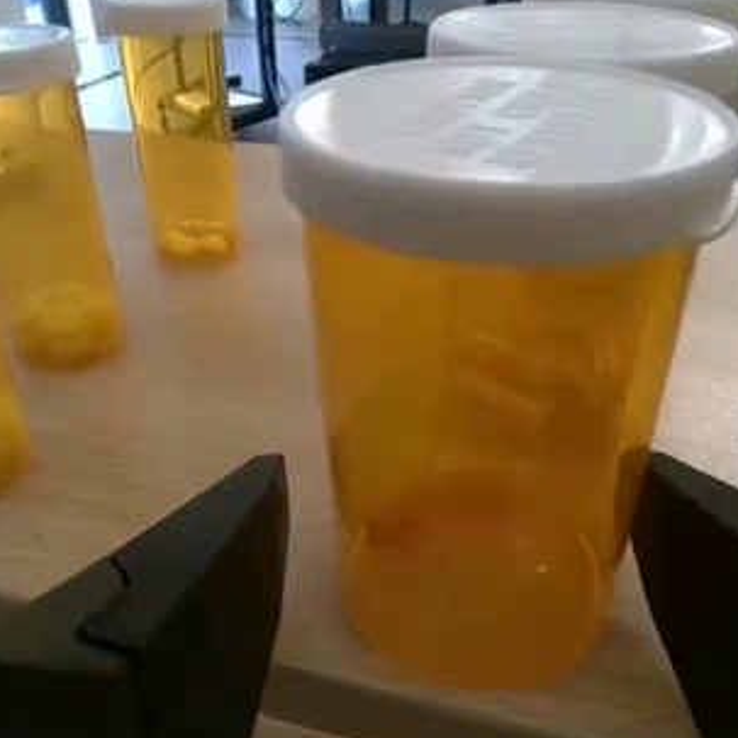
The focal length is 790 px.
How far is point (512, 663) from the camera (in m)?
0.09
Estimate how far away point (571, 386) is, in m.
0.07
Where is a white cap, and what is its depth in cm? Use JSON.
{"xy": [481, 161], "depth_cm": 6.3}
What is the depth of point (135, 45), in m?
0.17
